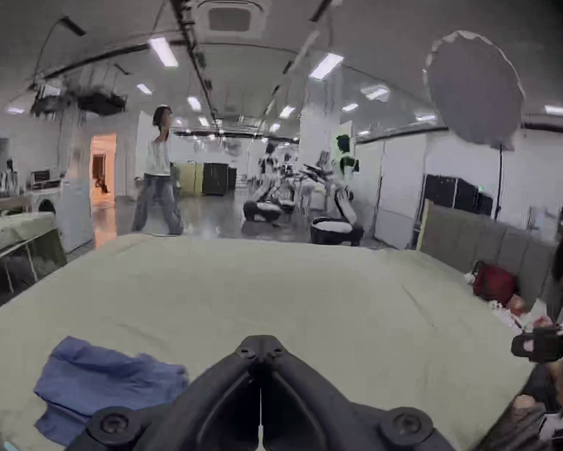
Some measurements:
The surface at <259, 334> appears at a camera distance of 16.0 in.
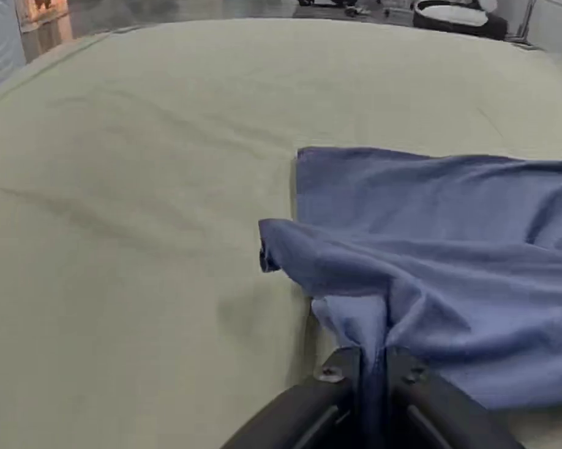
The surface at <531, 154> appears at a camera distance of 14.4 in.
